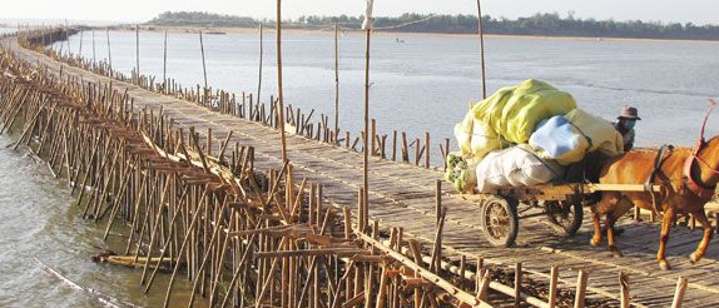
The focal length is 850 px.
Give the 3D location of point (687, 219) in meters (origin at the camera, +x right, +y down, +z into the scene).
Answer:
(3.80, 0.76, 9.69)

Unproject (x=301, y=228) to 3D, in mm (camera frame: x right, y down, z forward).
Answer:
(-623, 801, 9173)

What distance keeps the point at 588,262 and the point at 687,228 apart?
203cm

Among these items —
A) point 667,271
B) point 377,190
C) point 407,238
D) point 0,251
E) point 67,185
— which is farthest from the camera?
point 67,185

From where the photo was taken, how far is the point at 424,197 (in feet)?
38.2

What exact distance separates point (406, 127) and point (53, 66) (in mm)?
17530

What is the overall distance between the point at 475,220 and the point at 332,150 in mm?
6147

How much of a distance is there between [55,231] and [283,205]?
28.0 ft

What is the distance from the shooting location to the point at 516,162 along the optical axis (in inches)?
342

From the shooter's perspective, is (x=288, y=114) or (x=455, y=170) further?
(x=288, y=114)

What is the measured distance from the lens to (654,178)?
7901 mm

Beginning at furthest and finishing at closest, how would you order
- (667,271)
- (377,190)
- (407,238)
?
(377,190) → (407,238) → (667,271)

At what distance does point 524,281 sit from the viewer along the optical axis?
25.0 ft

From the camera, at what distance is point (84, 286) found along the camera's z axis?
44.4 feet

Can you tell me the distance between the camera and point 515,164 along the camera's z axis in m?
8.69

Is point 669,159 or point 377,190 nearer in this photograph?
point 669,159

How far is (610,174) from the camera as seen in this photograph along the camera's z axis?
8.37 meters

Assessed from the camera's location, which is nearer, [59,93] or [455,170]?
[455,170]

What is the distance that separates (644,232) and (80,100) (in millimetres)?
14431

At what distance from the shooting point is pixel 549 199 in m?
8.67

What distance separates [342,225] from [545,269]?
275 centimetres

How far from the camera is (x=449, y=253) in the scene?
8772 millimetres

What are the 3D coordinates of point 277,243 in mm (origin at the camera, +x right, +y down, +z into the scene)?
(-1000, 1095, 10453)
